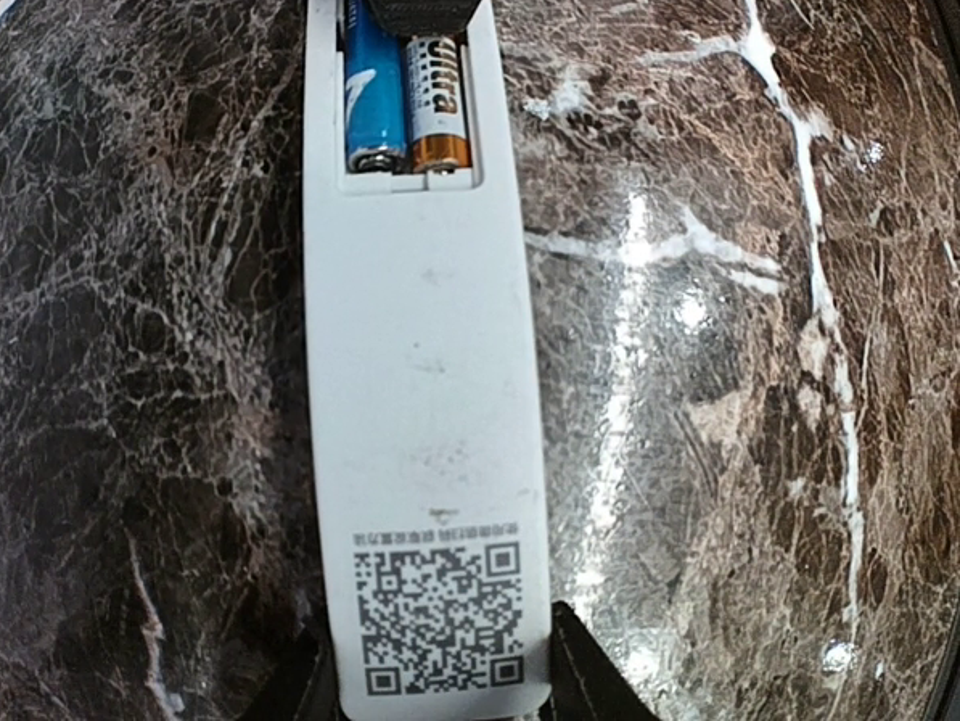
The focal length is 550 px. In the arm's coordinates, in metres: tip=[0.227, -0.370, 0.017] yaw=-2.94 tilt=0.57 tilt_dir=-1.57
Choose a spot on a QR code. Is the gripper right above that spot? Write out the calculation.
QR code: pixel (438, 617)
Going straight down, the gripper lands at: (444, 629)
Error right in the picture: about -0.003 m
Error up in the picture: about 0.009 m
Picture right, in the arm's axes = (cos(yaw), sin(yaw)) = (cos(-2.94), sin(-2.94)) = (-0.980, -0.200)
Picture up, in the arm's axes = (-sin(yaw), cos(yaw)) = (0.200, -0.980)
Move = error right * picture right + error up * picture up = -0.003 * (-0.980, -0.200) + 0.009 * (0.200, -0.980) = (0.005, -0.008) m
New position = tip + move = (0.227, -0.370) + (0.005, -0.008) = (0.232, -0.378) m
Length of the move = sqrt(0.005^2 + (-0.008)^2) = 0.009 m
Lined up (within 0.02 m)? 0.009 < 0.02, so yes
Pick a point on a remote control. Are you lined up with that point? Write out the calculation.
Remote control: pixel (422, 399)
Going straight down, the gripper lands at: (444, 629)
Error right in the picture: about -0.005 m
Error up in the picture: about 0.043 m
Picture right, in the arm's axes = (cos(yaw), sin(yaw)) = (cos(-2.94), sin(-2.94)) = (-0.980, -0.200)
Picture up, in the arm's axes = (-sin(yaw), cos(yaw)) = (0.200, -0.980)
Move = error right * picture right + error up * picture up = -0.005 * (-0.980, -0.200) + 0.043 * (0.200, -0.980) = (0.013, -0.041) m
New position = tip + move = (0.227, -0.370) + (0.013, -0.041) = (0.240, -0.411) m
Length of the move = sqrt(0.013^2 + (-0.041)^2) = 0.043 m
Lined up (within 0.02 m)? 0.043 >= 0.02, so no
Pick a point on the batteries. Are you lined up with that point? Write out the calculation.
Batteries: pixel (369, 94)
Going straight down, the gripper lands at: (444, 629)
Error right in the picture: about -0.014 m
Error up in the picture: about 0.094 m
Picture right, in the arm's axes = (cos(yaw), sin(yaw)) = (cos(-2.94), sin(-2.94)) = (-0.980, -0.200)
Picture up, in the arm's axes = (-sin(yaw), cos(yaw)) = (0.200, -0.980)
Move = error right * picture right + error up * picture up = -0.014 * (-0.980, -0.200) + 0.094 * (0.200, -0.980) = (0.033, -0.089) m
New position = tip + move = (0.227, -0.370) + (0.033, -0.089) = (0.260, -0.459) m
Length of the move = sqrt(0.033^2 + (-0.089)^2) = 0.095 m
Lined up (within 0.02 m)? 0.095 >= 0.02, so no
